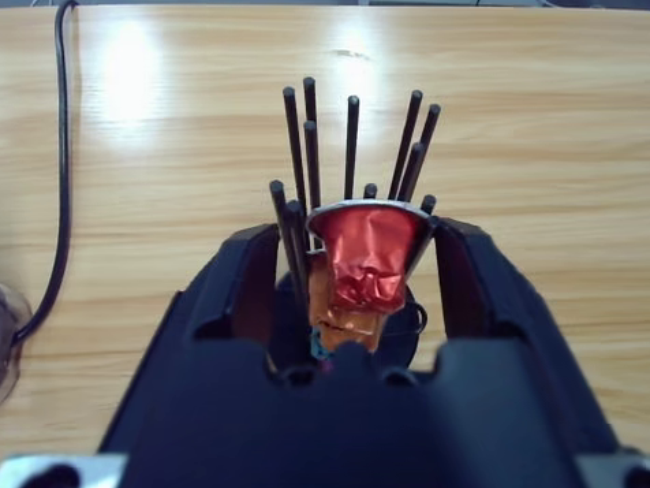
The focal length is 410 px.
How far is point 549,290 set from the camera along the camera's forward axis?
30.5cm

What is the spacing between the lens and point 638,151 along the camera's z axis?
363 millimetres

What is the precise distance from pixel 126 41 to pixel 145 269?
0.831 feet

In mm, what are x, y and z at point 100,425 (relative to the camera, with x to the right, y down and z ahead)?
(-143, 116, 266)

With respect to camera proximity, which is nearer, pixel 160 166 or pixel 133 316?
pixel 133 316

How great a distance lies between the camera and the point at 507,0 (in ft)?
5.180

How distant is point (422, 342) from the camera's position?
11.34 inches

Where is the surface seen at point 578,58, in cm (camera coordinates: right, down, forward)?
(27.0, -19.8, 41.6)

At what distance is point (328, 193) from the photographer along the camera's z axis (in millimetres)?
342

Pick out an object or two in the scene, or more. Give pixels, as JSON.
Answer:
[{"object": "shiny red coffee capsule", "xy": [366, 257]}]

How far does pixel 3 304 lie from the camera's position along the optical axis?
27.4 cm

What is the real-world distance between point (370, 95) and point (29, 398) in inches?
14.18

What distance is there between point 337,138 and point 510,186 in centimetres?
15.8

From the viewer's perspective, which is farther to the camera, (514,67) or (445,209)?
(514,67)

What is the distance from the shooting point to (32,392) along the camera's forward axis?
0.275m

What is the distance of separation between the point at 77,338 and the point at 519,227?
0.345 meters

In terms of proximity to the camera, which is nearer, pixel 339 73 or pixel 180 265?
pixel 180 265

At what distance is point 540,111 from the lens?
38.3cm
